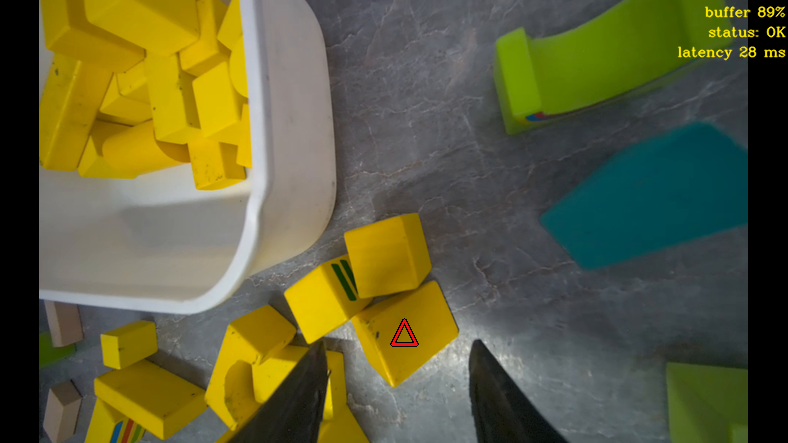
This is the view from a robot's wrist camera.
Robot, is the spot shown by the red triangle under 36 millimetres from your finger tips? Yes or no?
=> Yes
